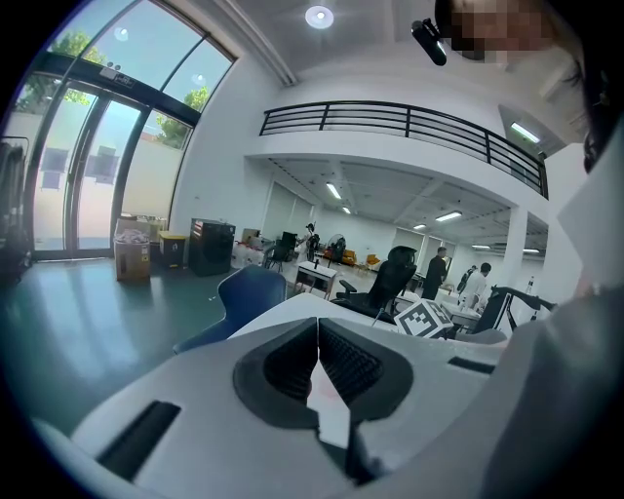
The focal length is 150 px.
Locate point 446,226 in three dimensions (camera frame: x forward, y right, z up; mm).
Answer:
(3770, 4265, 691)

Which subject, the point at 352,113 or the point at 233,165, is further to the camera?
the point at 233,165

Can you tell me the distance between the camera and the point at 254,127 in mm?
2638

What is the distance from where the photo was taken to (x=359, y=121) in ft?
6.635

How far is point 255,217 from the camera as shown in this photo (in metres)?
3.602

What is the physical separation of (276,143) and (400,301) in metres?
3.432

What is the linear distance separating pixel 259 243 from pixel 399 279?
3003mm

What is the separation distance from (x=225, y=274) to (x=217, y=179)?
1833 millimetres

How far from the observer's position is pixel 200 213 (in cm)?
235.1

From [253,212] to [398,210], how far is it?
4161mm

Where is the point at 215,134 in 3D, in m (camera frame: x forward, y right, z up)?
(2.037, -1.816, 2.112)

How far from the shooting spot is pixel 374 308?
1223mm

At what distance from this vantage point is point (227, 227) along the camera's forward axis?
2.140 metres

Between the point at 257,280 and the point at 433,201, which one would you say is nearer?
the point at 257,280

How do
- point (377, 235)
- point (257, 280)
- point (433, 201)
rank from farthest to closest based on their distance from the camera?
1. point (377, 235)
2. point (433, 201)
3. point (257, 280)

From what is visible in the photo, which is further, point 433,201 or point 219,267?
point 433,201

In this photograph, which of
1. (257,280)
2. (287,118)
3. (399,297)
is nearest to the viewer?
(257,280)

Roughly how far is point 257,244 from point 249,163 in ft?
6.219

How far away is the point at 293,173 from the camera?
402.3cm

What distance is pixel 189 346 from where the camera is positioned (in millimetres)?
507

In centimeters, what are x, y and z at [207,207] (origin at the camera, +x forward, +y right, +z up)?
(242.6, -204.9, 79.1)

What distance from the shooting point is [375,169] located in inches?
101.12

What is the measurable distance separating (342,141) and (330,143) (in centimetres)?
20.6
